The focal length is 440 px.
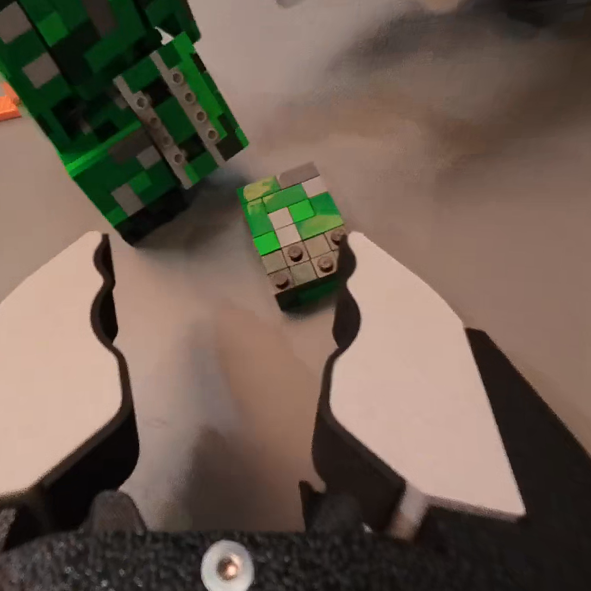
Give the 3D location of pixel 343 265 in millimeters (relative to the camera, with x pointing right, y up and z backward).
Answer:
(11, 9, -120)

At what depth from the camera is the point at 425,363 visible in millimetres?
88

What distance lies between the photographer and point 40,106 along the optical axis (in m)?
0.129

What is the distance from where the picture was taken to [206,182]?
19.4 centimetres

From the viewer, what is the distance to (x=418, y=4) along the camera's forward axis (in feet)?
0.729

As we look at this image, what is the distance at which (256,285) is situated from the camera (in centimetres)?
17.1

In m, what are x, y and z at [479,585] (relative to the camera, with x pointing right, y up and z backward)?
(0.020, -0.032, -0.056)

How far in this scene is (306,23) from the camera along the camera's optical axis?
228 mm

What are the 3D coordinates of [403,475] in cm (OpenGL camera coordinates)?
(1.4, -2.5, -6.9)

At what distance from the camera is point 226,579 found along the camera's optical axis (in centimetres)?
5.5

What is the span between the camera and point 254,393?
0.508ft

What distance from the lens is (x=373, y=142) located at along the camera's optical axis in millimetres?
192

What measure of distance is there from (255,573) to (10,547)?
32 mm
